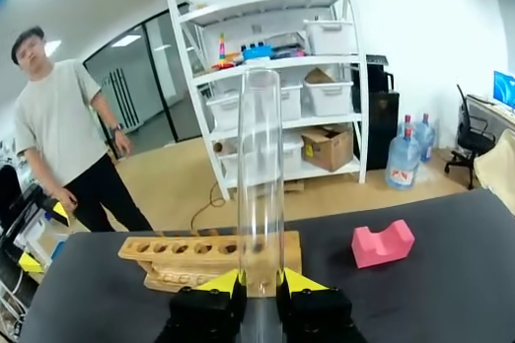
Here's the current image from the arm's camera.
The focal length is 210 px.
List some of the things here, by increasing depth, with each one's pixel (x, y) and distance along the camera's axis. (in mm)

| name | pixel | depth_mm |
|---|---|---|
| pink foam block | [394, 243] | 238 |
| wooden test tube rack | [171, 264] | 291 |
| white plastic bin | [325, 37] | 954 |
| white metal shelf | [237, 71] | 1151 |
| white plastic bin | [290, 95] | 1202 |
| white plastic bin | [328, 99] | 1206 |
| white plastic bin | [224, 107] | 1257 |
| blue water jug | [404, 151] | 1259 |
| white metal shelf | [308, 119] | 1302 |
| cardboard box | [329, 148] | 1399 |
| white plastic bin | [293, 144] | 1466 |
| blue water jug | [423, 132] | 1476 |
| white metal shelf | [307, 170] | 1578 |

